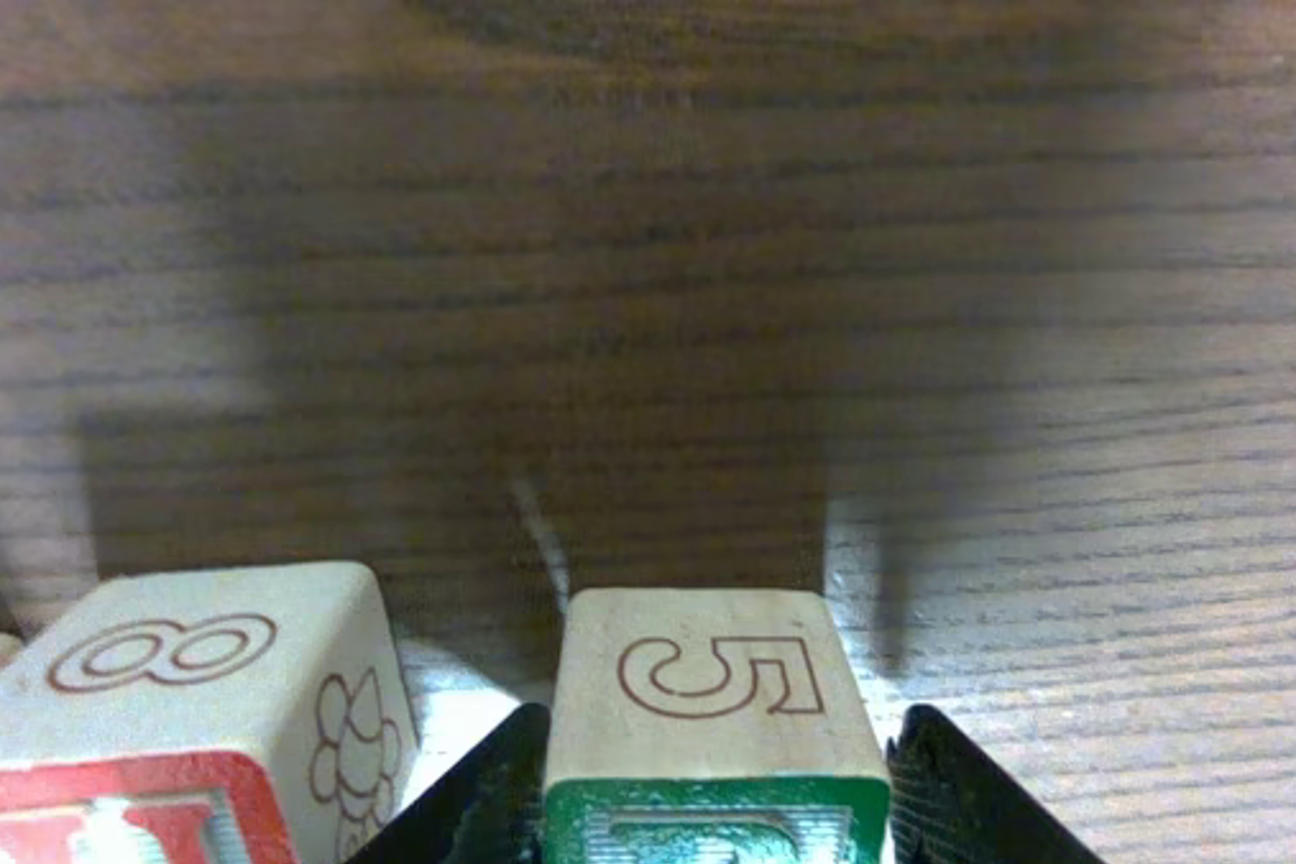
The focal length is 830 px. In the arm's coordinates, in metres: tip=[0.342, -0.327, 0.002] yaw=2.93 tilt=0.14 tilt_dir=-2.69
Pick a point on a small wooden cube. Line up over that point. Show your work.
Small wooden cube: at (719, 791)
Spot straight below the gripper: (708, 754)
Offset right in the image: about -0.001 m
Offset up in the image: about 0.013 m (as if seen from straight overhead; perspective puts the point's pixel below the landing spot)
Image right, in the arm's axes = (cos(yaw), sin(yaw)) = (cos(2.93), sin(2.93)) = (-0.978, 0.210)
Image up, in the arm's axes = (-sin(yaw), cos(yaw)) = (-0.210, -0.978)
Move = offset right * image right + offset up * image up = -0.001 * (-0.978, 0.210) + 0.013 * (-0.210, -0.978) = (-0.002, -0.013) m
Target = tip + move = (0.342, -0.327) + (-0.002, -0.013) = (0.340, -0.340) m
Length of the move = sqrt((-0.002)^2 + (-0.013)^2) = 0.013 m
Lined up before moving (within 0.02 m)? 0.013 < 0.02, so yes
